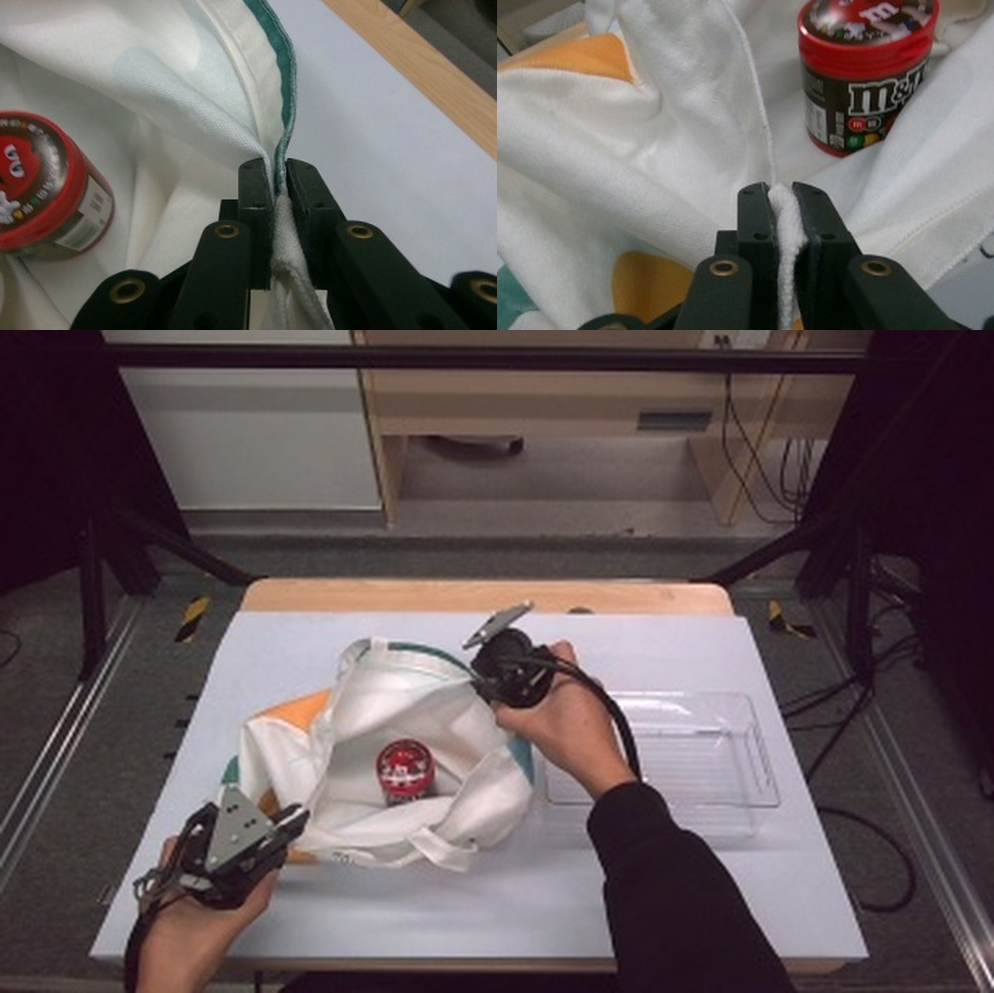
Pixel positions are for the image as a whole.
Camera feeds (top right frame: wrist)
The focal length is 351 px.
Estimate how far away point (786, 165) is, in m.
0.21
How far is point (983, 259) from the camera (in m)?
0.16
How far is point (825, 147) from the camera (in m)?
0.21
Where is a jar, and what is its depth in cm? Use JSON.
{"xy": [862, 73], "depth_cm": 15.7}
